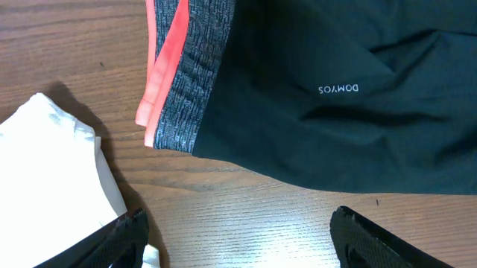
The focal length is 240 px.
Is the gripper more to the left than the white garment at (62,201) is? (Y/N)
N

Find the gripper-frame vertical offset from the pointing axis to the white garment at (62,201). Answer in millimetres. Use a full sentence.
The gripper's vertical error to the white garment at (62,201), expressed in its own frame, is 78 mm down.

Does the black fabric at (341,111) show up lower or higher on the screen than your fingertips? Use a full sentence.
In the photo, the black fabric at (341,111) appears higher than the fingertips.

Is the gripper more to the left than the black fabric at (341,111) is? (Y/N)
Y

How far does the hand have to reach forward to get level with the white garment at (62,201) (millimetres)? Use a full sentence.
The axial distance from the jaws to the white garment at (62,201) is 96 mm.

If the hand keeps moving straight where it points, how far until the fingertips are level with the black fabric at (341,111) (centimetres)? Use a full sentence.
The forward distance from the fingertips along the gripper's axis to the black fabric at (341,111) is 15.5 cm.

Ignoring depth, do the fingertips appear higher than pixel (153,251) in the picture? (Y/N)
Y.

